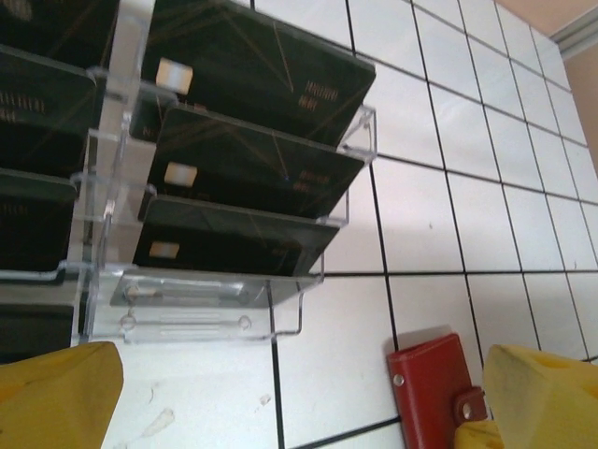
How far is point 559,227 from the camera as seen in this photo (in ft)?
1.51

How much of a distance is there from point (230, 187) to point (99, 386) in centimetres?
8.7

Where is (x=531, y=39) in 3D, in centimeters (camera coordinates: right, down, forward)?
(37.1, -29.6, 58.0)

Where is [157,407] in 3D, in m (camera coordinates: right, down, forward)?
(-0.068, 0.087, 0.177)

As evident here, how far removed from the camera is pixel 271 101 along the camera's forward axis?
142 mm

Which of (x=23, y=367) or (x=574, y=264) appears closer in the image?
(x=23, y=367)

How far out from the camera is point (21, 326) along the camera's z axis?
15.8cm

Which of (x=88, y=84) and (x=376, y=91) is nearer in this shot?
(x=88, y=84)

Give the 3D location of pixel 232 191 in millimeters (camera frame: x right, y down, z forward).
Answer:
(-27, -15, 153)

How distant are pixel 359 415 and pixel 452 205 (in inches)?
8.30

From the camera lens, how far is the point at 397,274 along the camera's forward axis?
0.29 meters

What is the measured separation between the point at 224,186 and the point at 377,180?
0.18 m

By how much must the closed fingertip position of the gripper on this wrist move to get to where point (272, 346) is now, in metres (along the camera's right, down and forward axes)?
(-0.016, 0.036, 0.123)

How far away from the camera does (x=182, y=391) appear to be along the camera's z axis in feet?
0.61

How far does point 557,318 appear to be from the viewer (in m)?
0.40

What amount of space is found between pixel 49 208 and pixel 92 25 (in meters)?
0.06

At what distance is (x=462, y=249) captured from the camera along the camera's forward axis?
340 mm

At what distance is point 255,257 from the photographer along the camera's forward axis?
0.563 ft

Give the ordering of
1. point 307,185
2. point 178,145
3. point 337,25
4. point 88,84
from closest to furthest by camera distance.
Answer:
point 88,84 → point 178,145 → point 307,185 → point 337,25

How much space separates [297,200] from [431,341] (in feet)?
0.57

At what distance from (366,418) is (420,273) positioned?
0.12 meters

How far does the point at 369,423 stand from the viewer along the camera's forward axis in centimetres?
23.9

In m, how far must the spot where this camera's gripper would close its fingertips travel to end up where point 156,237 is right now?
0.08

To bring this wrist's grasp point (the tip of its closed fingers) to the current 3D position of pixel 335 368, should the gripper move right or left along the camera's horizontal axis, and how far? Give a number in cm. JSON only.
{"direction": "right", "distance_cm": 2.3}

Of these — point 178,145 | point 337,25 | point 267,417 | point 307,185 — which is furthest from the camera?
point 337,25

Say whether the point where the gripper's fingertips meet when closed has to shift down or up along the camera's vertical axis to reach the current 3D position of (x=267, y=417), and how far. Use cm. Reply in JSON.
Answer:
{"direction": "down", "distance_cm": 7.2}
